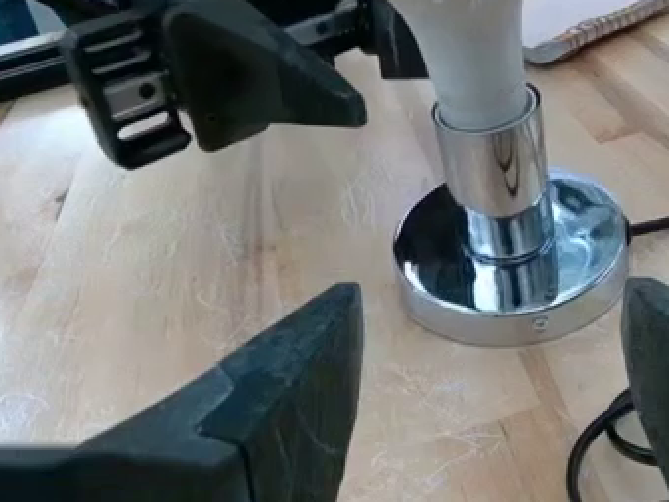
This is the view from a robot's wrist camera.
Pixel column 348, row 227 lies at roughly 333 mm from the camera.
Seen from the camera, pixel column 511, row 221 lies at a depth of 237 mm.
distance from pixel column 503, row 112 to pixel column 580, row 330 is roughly 92 mm
